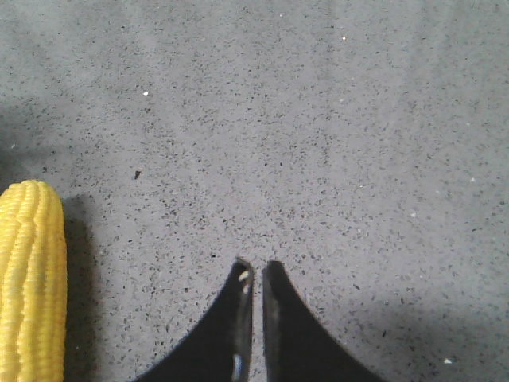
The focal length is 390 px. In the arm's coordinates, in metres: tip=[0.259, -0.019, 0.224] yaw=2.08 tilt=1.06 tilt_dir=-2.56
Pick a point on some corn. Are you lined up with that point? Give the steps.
Corn: at (33, 239)
Going straight down, the gripper lands at: (288, 378)
Offset right in the picture ≈ -0.134 m
Offset up in the picture ≈ 0.069 m
Picture right, in the arm's axes = (cos(yaw), sin(yaw)) = (cos(2.08), sin(2.08)) = (-0.487, 0.873)
Picture up, in the arm's axes = (-sin(yaw), cos(yaw)) = (-0.873, -0.487)
Move = offset right × picture right + offset up × picture up = -0.134 × (-0.487, 0.873) + 0.069 × (-0.873, -0.487) = (0.005, -0.151) m
Target = tip + move = (0.259, -0.019) + (0.005, -0.151) = (0.264, -0.170) m
Distance to move = √(0.005² + (-0.151)²) = 0.151 m
Lined up (within 0.02 m)? 0.151 ≥ 0.02, so no
